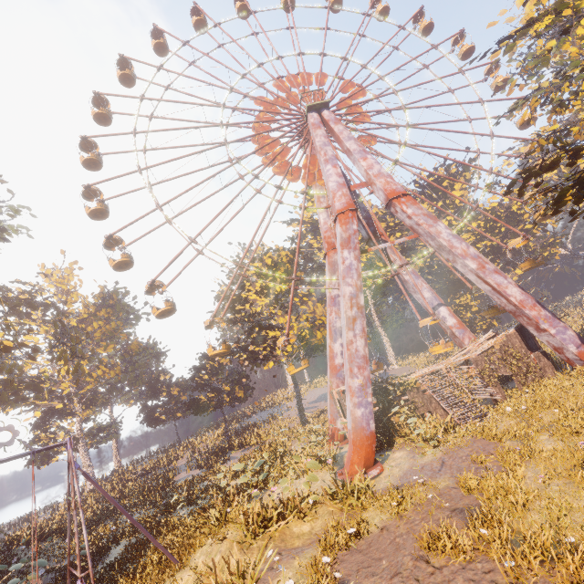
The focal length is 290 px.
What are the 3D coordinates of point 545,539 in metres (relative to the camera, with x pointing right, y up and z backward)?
(5.36, -5.24, -6.18)

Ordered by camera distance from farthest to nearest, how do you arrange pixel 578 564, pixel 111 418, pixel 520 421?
pixel 111 418, pixel 520 421, pixel 578 564

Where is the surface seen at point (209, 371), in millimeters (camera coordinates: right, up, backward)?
(-10579, -10228, -37406)

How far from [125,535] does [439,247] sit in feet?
90.3

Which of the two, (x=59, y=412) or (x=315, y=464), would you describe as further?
(x=59, y=412)

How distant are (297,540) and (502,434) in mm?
10243

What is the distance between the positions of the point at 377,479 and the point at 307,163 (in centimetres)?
2369

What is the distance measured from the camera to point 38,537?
64.6 ft

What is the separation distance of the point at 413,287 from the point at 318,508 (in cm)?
1959

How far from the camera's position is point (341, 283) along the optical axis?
62.8ft

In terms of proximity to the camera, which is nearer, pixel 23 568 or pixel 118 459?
pixel 23 568

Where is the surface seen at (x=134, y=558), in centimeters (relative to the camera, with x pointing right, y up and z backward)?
(-793, -1345, -1472)

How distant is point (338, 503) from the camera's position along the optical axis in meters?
11.7

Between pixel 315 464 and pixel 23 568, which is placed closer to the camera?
pixel 315 464

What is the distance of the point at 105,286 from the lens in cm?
4362

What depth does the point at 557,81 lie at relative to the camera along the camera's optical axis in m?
13.9

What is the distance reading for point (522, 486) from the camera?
855 cm

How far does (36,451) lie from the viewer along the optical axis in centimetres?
1020

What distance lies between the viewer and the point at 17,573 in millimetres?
16516

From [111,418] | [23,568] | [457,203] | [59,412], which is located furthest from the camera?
[457,203]

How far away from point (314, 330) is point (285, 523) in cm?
2017

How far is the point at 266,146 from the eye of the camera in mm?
26406

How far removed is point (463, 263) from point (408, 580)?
1794 cm
